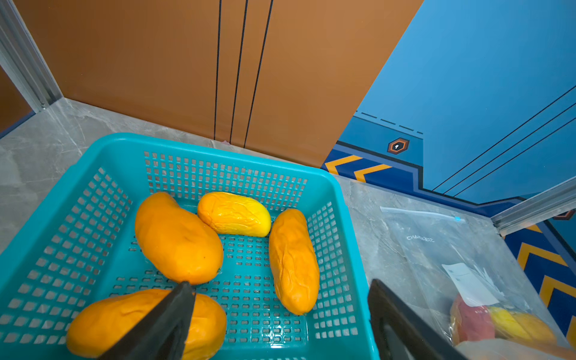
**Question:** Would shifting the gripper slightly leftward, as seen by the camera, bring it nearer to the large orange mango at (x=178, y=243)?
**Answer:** yes

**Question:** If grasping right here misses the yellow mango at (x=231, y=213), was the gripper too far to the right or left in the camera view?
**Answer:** right

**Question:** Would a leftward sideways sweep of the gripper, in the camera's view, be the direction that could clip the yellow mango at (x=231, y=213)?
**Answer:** yes

